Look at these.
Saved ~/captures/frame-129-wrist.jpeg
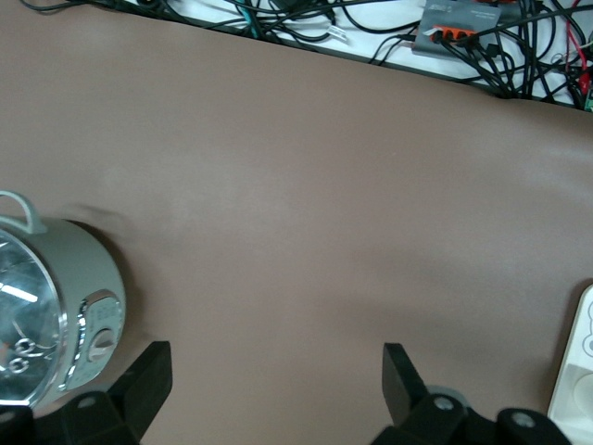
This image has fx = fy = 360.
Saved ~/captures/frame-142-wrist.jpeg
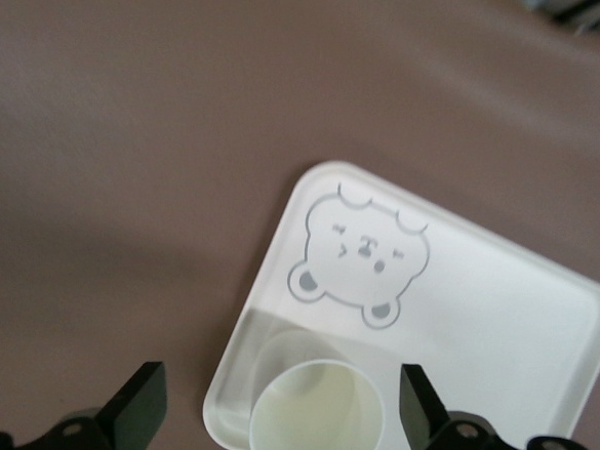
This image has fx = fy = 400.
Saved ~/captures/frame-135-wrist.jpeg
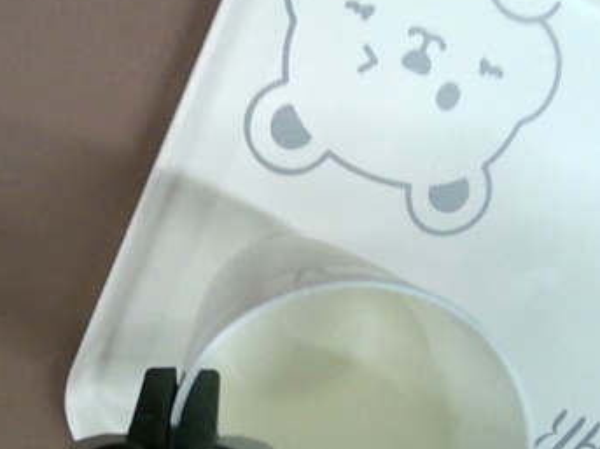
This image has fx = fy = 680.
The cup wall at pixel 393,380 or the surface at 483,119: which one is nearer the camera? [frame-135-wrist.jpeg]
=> the cup wall at pixel 393,380
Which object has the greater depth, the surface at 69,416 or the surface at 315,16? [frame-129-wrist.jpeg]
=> the surface at 315,16
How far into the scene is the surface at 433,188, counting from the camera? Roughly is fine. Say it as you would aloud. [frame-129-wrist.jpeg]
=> forty-nine centimetres
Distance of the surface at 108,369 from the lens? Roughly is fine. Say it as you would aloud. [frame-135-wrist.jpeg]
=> twenty-two centimetres
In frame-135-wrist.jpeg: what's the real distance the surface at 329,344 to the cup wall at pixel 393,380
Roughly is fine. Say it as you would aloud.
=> three centimetres
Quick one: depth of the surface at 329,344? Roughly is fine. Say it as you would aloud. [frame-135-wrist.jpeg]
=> twenty-two centimetres
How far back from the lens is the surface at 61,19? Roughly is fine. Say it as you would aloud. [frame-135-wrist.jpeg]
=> twenty centimetres
